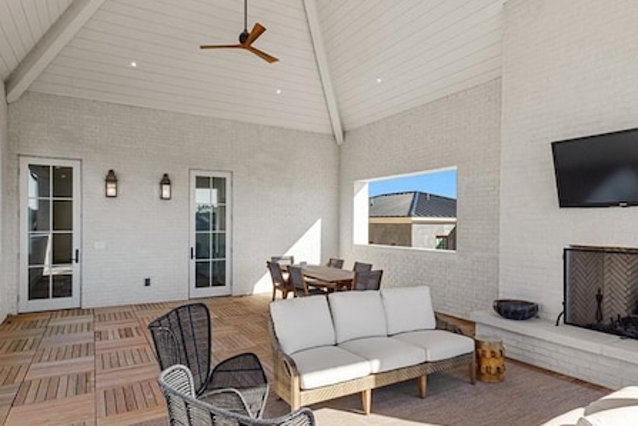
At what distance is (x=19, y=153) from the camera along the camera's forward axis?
6.87 meters

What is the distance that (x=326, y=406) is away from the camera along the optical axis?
3.49 m

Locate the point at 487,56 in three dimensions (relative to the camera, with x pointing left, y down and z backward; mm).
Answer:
(-2442, -2257, -6016)

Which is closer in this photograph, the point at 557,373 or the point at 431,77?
the point at 557,373

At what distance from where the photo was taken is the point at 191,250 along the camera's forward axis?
8.18 m

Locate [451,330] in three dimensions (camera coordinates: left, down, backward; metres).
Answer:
(-1.37, 1.22, -4.22)

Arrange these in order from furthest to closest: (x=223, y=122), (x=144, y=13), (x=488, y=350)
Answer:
(x=223, y=122)
(x=144, y=13)
(x=488, y=350)

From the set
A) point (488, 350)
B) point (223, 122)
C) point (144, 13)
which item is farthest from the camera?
point (223, 122)

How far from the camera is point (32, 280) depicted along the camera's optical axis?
274 inches

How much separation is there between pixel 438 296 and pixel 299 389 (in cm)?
461

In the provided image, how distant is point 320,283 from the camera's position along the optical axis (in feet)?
20.5

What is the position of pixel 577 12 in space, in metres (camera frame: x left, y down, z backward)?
(-2.78, -2.15, -4.45)

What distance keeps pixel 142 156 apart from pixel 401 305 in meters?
5.79

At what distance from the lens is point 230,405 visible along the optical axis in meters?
2.37

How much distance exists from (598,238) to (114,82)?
7.50m

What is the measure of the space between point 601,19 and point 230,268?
7096 millimetres

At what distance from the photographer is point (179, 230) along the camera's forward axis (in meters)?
8.07

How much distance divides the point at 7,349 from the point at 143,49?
477cm

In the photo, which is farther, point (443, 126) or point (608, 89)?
point (443, 126)

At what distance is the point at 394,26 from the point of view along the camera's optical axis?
252 inches

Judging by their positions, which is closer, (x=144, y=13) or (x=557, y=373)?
(x=557, y=373)

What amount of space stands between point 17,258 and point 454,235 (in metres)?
7.36

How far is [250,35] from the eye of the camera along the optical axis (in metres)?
5.20
